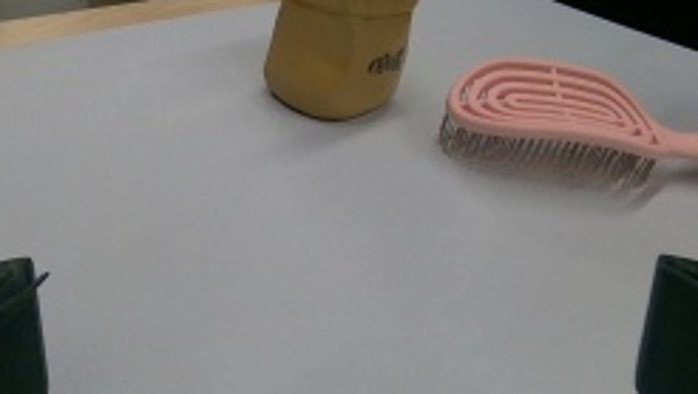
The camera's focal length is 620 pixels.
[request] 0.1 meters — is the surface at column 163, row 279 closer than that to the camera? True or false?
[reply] False
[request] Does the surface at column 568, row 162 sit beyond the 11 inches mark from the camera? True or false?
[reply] True
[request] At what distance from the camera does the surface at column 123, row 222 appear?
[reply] 248 millimeters
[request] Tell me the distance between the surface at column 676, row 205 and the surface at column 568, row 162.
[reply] 58 millimeters
